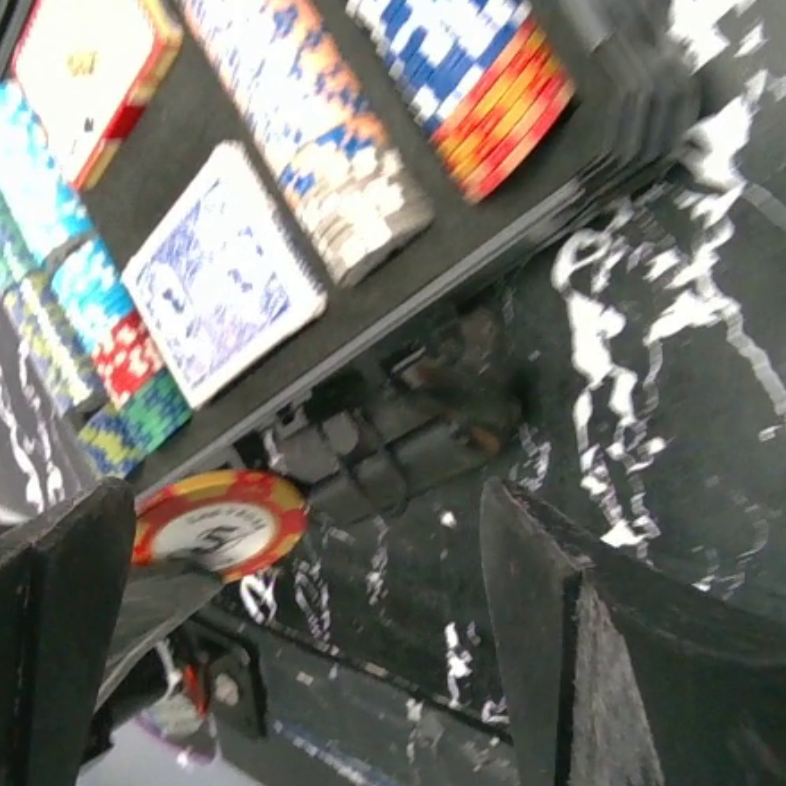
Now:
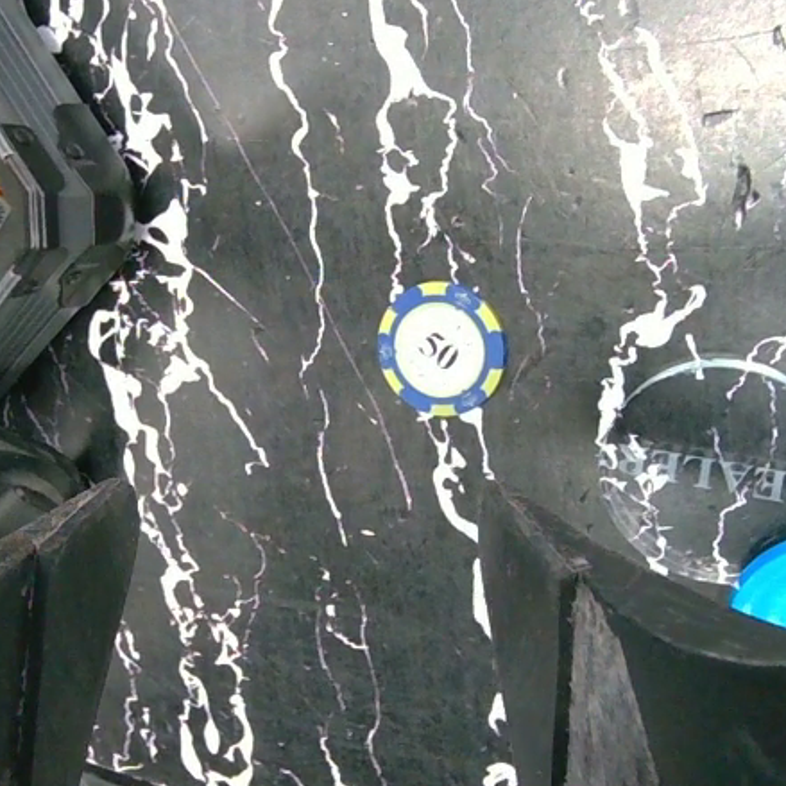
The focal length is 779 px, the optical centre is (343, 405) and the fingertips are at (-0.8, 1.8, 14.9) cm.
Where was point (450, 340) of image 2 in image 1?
out of view
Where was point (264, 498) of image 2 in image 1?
[785, 469]
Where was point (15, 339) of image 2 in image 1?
[506, 262]
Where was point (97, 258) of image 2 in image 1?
[639, 170]
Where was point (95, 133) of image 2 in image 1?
[654, 15]
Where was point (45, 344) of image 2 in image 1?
[514, 267]
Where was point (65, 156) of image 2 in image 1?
[639, 46]
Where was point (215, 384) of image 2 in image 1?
[746, 329]
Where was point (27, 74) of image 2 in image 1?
out of view
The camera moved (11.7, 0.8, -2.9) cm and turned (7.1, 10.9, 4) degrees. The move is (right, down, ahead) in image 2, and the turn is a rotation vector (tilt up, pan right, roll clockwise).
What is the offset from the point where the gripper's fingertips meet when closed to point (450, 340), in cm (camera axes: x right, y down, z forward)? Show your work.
In image 1: out of view, so can't triangulate
Depth by eye ≈ 22.4 cm
Right of the camera = (x − centre x) × depth ÷ focal length = (450 − 343) × 22.4 ÷ 779 = 3.1 cm
Down from the camera = (y − centre y) × depth ÷ focal length = (340 − 405) × 22.4 ÷ 779 = -1.9 cm
Offset = (right, down, depth) − fingertips = (3.1, -1.9, 22.4) − (-0.8, 1.8, 14.9) = (3.9, -3.7, 7.5) cm
If I closed now, would that point be between the fingertips? no
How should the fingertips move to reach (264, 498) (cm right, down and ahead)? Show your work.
In image 1: (785, 469)
Lens distortion: small
Without the rotation = (785, 469) rotated by (-7.1, -10.9, -4) degrees = (617, 534)
Disparity in x = 617 − 264 = 353 px
Pixels from centre = 617 − 343 = 274 px
Depth = (focal length × move right − pixels from centre × move ahead) ÷ disparity = (779 × 11.7 − 274 × (-2.9)) ÷ 353 = (9114.3 − (-794.6)) ÷ 353 = 9908.9 ÷ 353 = 28.1 cm
Right of the camera = (x − centre x) × depth ÷ focal length = (264 − 343) × 28.1 ÷ 779 = -2.8 cm
Down from the camera = (y − centre y) × depth ÷ focal length = (498 − 405) × 28.1 ÷ 779 = 3.4 cm
Offset = (right, down, depth) − fingertips = (-2.8, 3.4, 28.1) − (-0.8, 1.8, 14.9) = (-2.0, 1.6, 13.2) cm
If I closed now, would that point be between the fingertips? no
